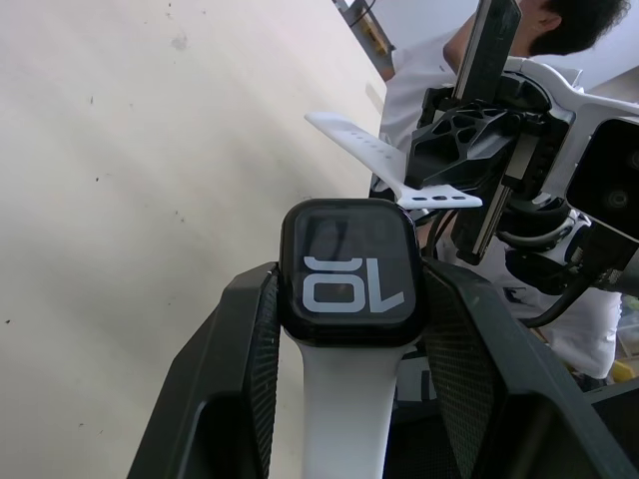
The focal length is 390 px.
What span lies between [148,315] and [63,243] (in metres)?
0.041

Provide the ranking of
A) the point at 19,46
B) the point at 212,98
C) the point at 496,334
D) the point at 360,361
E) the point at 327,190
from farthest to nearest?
1. the point at 327,190
2. the point at 212,98
3. the point at 19,46
4. the point at 360,361
5. the point at 496,334

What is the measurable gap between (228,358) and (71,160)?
139 mm

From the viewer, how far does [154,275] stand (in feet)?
0.551

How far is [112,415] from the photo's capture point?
135mm

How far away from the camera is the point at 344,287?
89 mm

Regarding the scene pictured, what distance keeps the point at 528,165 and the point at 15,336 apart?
19.6 cm

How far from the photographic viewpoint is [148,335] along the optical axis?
156mm

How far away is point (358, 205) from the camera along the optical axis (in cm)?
10.5

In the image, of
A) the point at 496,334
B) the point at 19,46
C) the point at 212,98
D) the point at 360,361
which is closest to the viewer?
the point at 496,334

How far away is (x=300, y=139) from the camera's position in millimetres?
306

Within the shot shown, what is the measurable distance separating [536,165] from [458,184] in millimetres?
58

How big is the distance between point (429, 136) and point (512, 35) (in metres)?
0.063

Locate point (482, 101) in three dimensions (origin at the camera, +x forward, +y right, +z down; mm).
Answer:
(162, 67, -57)

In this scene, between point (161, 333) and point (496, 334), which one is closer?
point (496, 334)

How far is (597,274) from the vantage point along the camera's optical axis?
0.600 ft

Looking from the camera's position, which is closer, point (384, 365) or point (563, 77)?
point (384, 365)

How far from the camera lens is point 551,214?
0.295 metres

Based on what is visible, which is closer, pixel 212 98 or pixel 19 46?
pixel 19 46

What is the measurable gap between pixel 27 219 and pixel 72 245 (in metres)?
0.017

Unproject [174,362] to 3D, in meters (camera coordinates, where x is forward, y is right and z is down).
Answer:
(0.064, -0.024, 0.020)

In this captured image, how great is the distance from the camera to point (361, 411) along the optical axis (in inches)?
3.70

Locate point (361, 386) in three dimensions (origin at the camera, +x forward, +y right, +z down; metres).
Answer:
(0.093, 0.010, 0.035)
